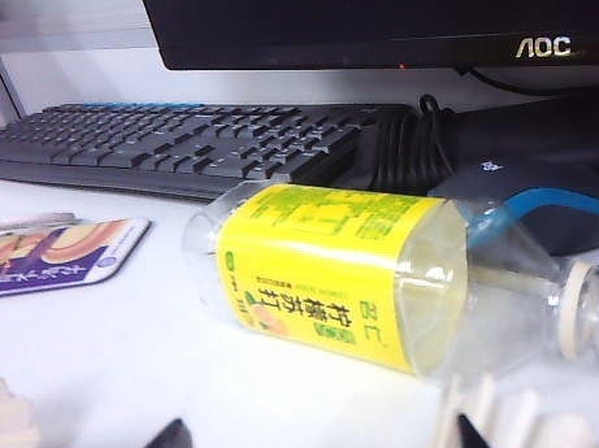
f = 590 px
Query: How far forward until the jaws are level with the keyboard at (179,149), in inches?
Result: 12.2
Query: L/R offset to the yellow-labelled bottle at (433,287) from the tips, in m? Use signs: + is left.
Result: -0.024
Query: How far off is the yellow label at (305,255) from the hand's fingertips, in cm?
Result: 12.2
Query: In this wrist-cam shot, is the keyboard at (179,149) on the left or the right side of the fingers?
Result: left
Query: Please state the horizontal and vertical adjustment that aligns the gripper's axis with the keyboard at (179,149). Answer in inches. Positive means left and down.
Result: (5.5, 4.4)
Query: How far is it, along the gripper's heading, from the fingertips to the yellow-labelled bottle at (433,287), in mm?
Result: 88
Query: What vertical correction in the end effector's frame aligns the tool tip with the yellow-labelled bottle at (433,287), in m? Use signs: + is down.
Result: 0.046
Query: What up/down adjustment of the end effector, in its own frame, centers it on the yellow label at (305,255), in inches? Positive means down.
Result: 2.0
